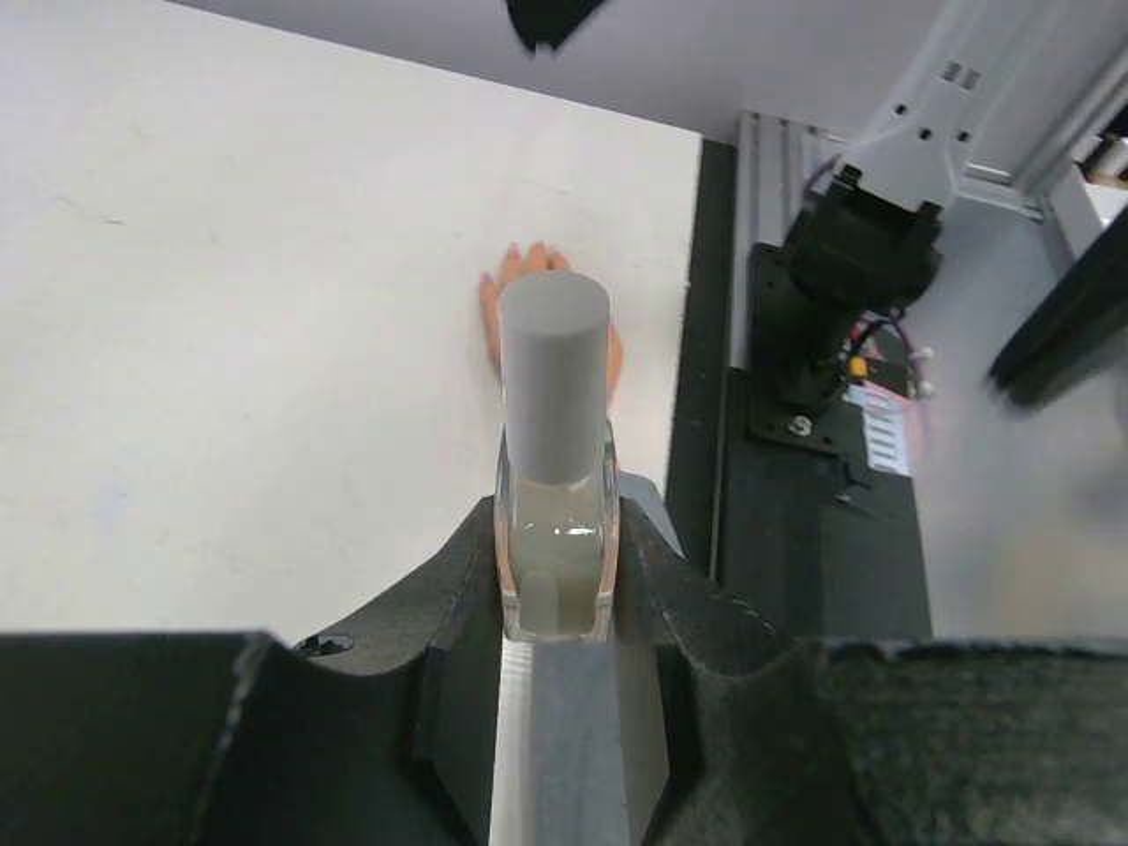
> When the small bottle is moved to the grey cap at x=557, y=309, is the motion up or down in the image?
Up
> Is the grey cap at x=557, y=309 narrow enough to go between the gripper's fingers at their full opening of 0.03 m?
Yes
